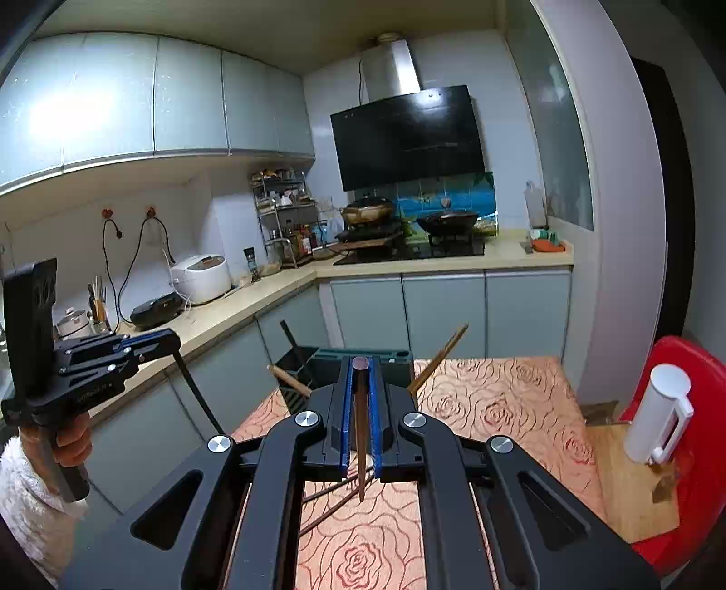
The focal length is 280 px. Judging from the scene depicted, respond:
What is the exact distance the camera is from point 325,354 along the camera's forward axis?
0.432m

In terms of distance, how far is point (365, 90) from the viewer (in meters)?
1.426

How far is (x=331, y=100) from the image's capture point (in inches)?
60.71

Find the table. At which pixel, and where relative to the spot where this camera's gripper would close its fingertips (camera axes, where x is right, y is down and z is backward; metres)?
[499,400], offset (0.262, 0.159, -0.331)

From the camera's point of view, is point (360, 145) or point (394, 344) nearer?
point (394, 344)

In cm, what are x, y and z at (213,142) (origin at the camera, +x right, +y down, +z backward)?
(-68.1, -71.6, -101.3)

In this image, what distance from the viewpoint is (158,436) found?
0.597 metres

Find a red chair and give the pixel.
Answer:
[694,363]

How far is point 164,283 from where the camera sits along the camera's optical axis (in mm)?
1236

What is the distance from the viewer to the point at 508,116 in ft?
3.891

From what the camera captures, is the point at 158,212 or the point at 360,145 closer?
the point at 158,212

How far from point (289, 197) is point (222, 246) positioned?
1.744ft

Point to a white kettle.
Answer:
(657,413)

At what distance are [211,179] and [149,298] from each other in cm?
70.1

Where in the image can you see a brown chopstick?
[361, 454]

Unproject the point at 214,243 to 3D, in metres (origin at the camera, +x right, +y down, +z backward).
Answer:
(-0.782, -0.287, -1.334)

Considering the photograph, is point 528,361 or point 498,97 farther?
point 498,97

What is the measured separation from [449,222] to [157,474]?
1.508 m

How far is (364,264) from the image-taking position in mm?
1304

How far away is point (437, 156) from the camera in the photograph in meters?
1.357

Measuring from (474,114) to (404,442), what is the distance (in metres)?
1.620
